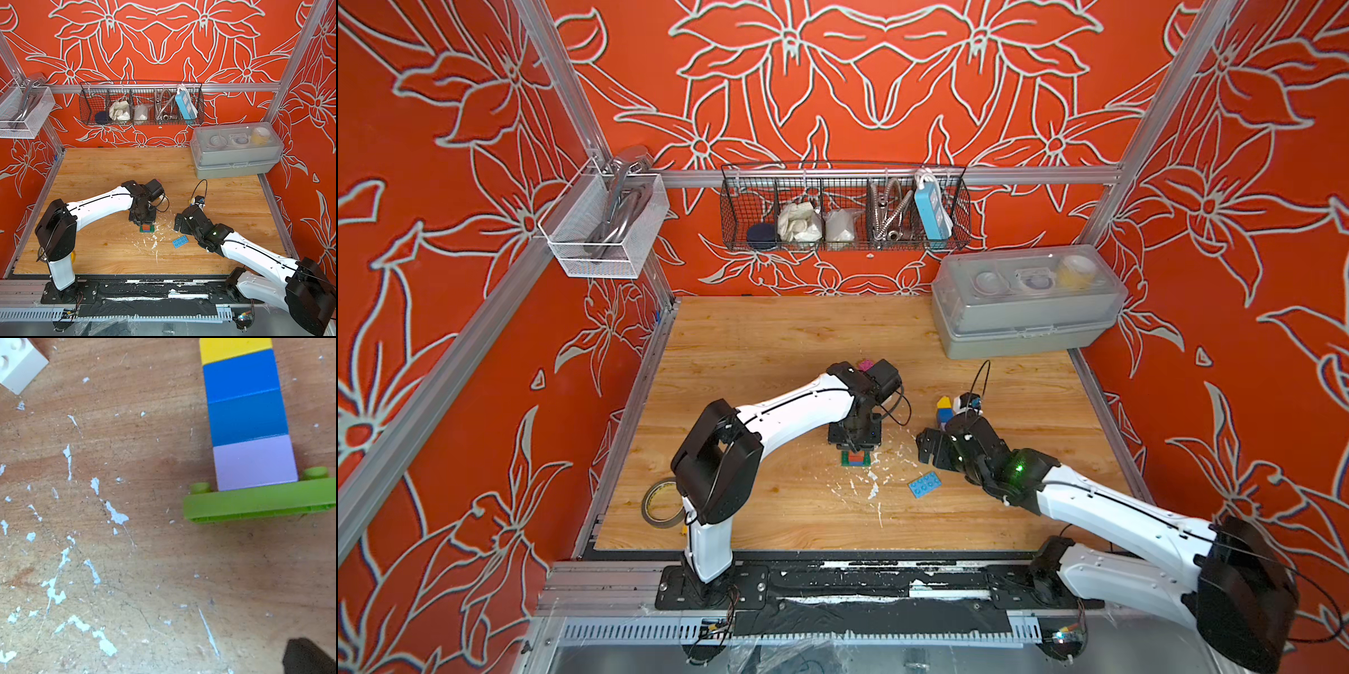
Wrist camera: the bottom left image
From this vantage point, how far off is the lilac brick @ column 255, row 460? 5.6 inches
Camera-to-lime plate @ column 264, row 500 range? 5.4 inches
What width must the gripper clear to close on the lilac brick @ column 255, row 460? 0.7 inches
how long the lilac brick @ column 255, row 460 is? 1.3 inches
